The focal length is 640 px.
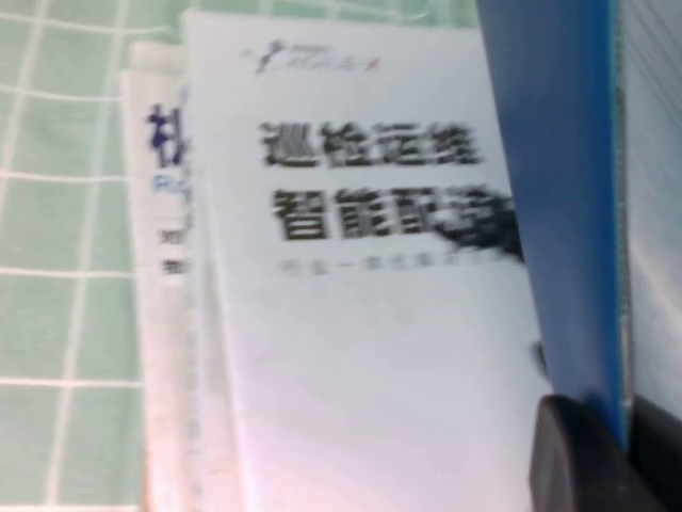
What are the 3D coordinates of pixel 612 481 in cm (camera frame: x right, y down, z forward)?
(3.6, 2.8, 8.4)

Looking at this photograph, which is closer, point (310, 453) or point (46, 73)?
point (310, 453)

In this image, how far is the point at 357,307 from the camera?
188 millimetres

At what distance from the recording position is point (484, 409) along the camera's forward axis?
181 millimetres

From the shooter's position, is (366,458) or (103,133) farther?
(103,133)

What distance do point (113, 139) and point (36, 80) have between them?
0.178 feet

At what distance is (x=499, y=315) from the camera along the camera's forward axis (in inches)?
7.68

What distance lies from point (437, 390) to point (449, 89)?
0.366 ft

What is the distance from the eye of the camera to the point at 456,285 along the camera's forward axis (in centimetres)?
19.7

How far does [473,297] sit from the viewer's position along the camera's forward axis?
0.20 m

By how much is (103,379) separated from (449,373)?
0.15 m

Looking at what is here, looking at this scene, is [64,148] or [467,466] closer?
[467,466]

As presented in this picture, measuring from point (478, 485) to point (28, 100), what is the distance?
0.28 metres

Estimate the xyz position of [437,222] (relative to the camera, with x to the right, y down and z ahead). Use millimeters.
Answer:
(33, -14, 206)

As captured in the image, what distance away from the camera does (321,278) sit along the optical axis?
190 mm

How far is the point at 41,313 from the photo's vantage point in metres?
0.27

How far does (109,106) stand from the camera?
1.067ft
